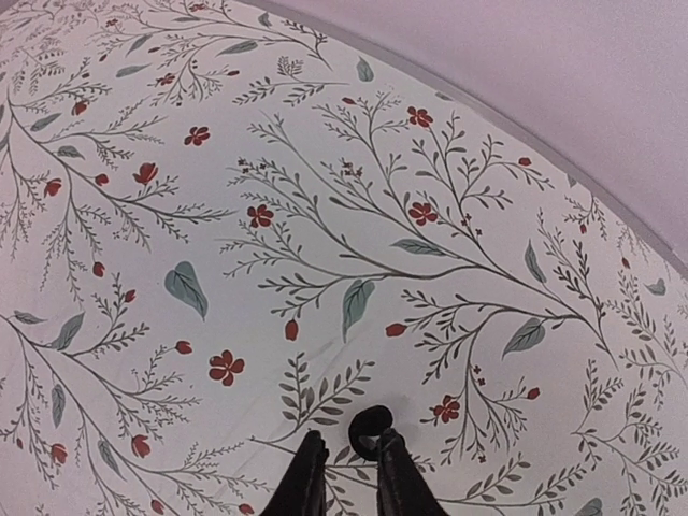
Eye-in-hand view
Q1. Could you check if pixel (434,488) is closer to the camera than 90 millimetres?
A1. No

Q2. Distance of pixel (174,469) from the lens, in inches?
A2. 5.5 inches

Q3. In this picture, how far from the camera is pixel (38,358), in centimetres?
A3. 14.7 centimetres

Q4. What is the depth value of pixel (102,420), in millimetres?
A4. 142 millimetres

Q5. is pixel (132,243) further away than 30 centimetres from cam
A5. No

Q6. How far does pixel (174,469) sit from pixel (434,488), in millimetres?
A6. 123 millimetres

